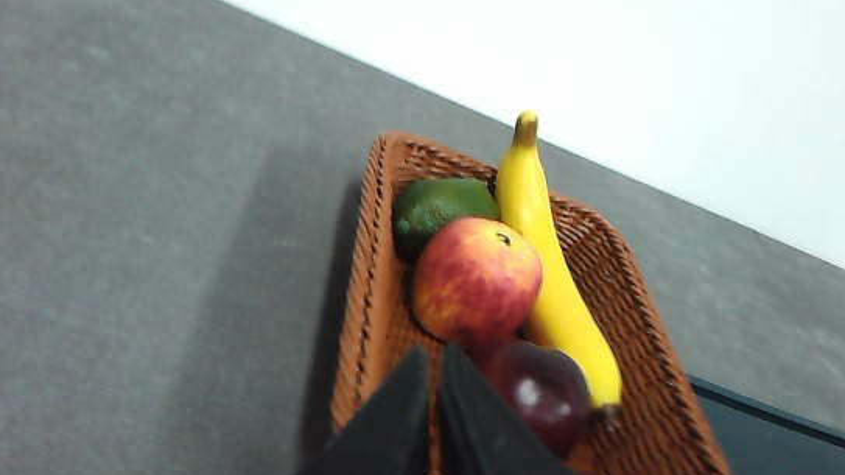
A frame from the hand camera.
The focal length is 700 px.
Question: gap between jaw tips and the banana near 556,273?
Answer: around 31.7 centimeters

Question: Which way is the plum near 542,393 from the hand, and how far along each of the hand's axes?
Answer: 4.6 centimeters to the right, 11.9 centimeters down and 15.6 centimeters forward

Question: Is the basket near 377,290 inside 40 centimeters of the manipulator's finger tips? (Y/N)
Answer: Y

